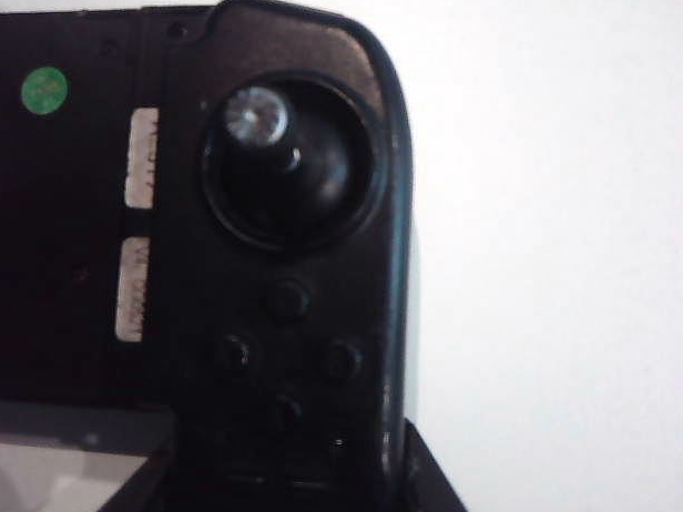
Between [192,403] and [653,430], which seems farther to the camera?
[653,430]

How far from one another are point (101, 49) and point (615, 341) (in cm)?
12.9

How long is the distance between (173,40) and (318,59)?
0.110ft

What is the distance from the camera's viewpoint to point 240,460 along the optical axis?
0.271 ft

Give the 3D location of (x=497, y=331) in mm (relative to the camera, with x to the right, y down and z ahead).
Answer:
(37, 18, 121)

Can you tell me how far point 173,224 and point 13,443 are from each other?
0.094m

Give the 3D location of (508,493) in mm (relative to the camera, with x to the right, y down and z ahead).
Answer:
(40, 57, 121)

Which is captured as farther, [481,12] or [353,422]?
[481,12]

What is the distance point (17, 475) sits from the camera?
13.5 centimetres

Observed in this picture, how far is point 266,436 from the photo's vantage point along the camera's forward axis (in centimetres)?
8.2

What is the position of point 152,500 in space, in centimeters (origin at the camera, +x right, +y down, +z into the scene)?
(-2.9, 3.8, 7.9)

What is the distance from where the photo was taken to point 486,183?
0.120 m

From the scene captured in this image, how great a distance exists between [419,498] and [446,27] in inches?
3.99

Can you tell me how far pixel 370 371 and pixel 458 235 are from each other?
5.2cm

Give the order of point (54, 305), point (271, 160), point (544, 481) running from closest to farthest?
point (271, 160) → point (54, 305) → point (544, 481)

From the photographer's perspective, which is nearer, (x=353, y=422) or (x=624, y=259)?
(x=353, y=422)

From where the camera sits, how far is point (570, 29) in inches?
4.58

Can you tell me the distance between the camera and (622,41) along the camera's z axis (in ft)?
0.378

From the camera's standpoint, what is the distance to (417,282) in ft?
0.402

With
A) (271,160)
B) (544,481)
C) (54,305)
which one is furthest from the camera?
(544,481)

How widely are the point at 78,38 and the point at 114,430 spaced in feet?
0.307

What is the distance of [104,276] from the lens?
9.8cm

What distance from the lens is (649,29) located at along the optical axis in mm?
114
